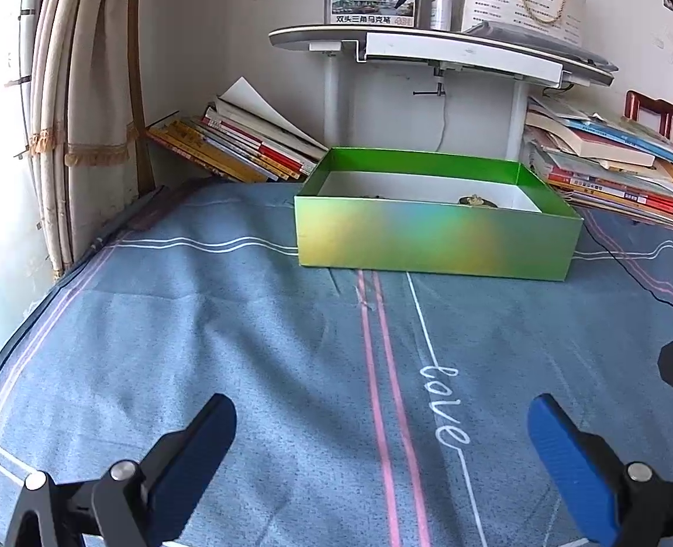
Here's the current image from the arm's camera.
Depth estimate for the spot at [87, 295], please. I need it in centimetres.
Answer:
about 32.2 cm
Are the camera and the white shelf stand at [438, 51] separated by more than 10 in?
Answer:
yep
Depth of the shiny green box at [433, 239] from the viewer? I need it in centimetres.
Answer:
about 31.7 cm
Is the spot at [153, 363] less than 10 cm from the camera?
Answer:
nope
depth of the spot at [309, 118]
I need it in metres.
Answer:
about 0.653 m
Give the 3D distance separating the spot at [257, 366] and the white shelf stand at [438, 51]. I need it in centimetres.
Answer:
about 37.3 cm
